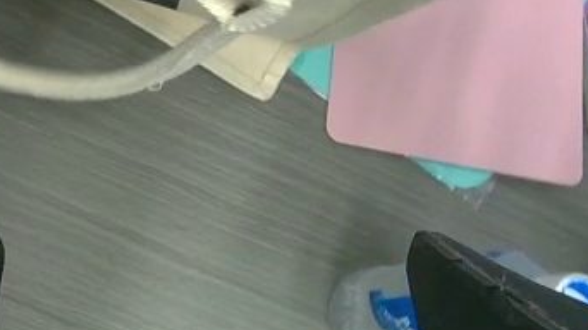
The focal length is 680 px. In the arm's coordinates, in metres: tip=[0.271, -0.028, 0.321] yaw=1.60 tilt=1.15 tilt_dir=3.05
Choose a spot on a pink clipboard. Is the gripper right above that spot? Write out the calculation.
Pink clipboard: at (468, 79)
Spot straight below the gripper: (96, 312)
Gap right in the image ~ 0.283 m
Gap up in the image ~ 0.183 m
Image right, in the arm's axes = (cos(yaw), sin(yaw)) = (cos(1.60), sin(1.60)) = (-0.029, 1.000)
Image up, in the arm's axes = (-sin(yaw), cos(yaw)) = (-1.000, -0.029)
Move = gap right * image right + gap up * image up = 0.283 * (-0.029, 1.000) + 0.183 * (-1.000, -0.029) = (-0.191, 0.278) m
Target = tip + move = (0.271, -0.028) + (-0.191, 0.278) = (0.080, 0.250) m
Distance to move = sqrt((-0.191)**2 + 0.278**2) = 0.337 m
Lined up (within 0.02 m)? 0.337 >= 0.02, so no
